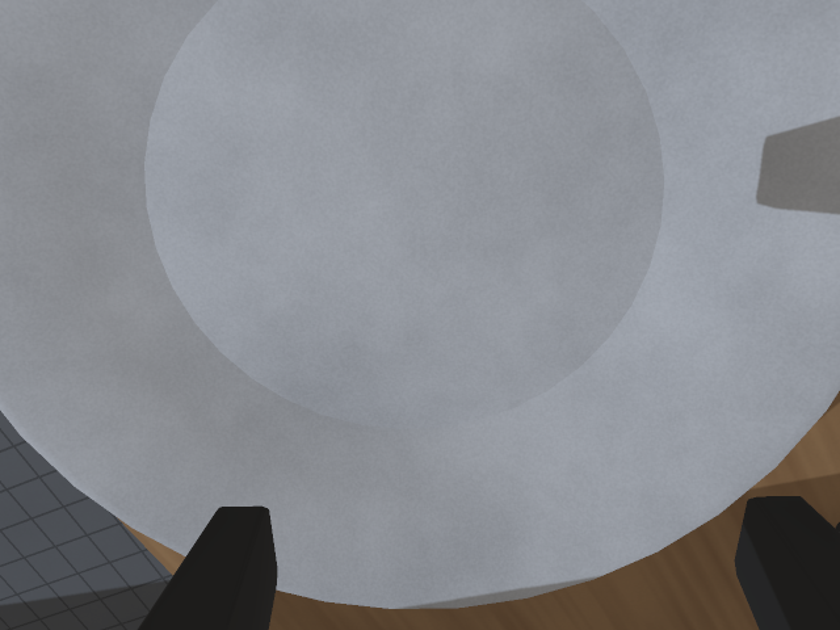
Relative to my fingers, pixel [184, 469] is on my left.
With the gripper as reference, the plate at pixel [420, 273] sits to the left.
To line up with pixel [19, 28], the gripper must shift left.
The left/right gap between the gripper fingers and pixel [765, 339] measures 6.9 cm to the right.
